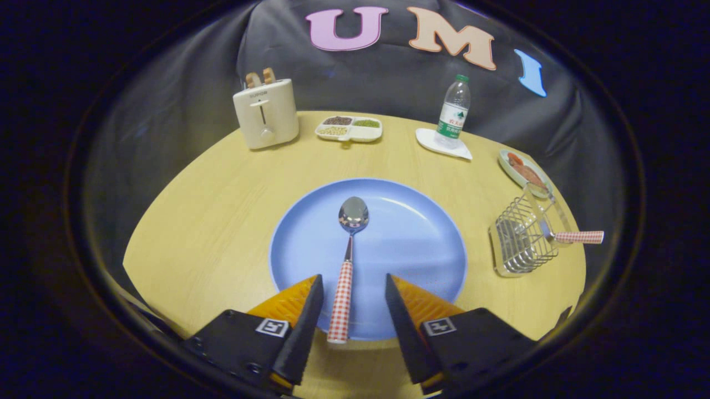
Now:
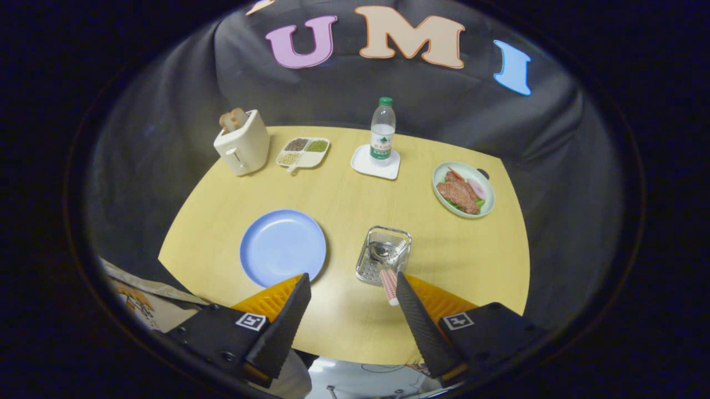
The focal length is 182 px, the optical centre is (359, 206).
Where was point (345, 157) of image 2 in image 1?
[404, 136]
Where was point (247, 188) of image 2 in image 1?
[269, 164]
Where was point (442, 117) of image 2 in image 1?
[481, 112]
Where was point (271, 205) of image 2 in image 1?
[319, 182]
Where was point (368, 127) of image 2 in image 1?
[409, 118]
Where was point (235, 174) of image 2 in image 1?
[249, 147]
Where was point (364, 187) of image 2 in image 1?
[445, 164]
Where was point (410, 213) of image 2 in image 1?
[500, 192]
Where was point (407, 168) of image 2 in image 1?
[472, 152]
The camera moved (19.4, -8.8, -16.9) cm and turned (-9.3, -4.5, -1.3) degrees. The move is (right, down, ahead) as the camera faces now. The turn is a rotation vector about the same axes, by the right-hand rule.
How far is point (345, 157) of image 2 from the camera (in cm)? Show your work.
Same point in image 1: (404, 136)
Lens distortion: too large to triangulate
Depth ≈ 53.7 cm
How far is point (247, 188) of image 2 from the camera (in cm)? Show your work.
Same point in image 1: (269, 164)
Lens distortion: too large to triangulate
Depth ≈ 48.2 cm
